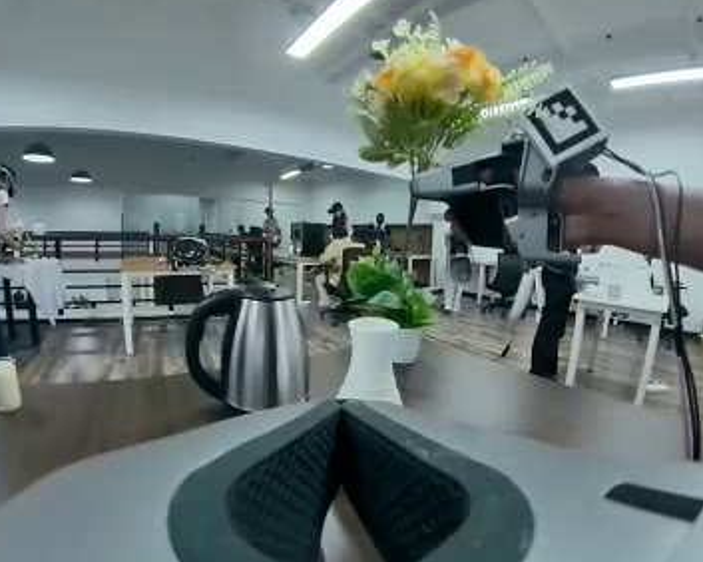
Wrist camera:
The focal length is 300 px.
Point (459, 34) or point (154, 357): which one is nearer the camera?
point (154, 357)

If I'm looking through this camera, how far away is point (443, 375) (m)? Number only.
0.69

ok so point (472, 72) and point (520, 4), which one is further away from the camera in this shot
point (520, 4)

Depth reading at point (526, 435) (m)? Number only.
0.45

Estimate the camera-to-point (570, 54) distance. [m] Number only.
2.49

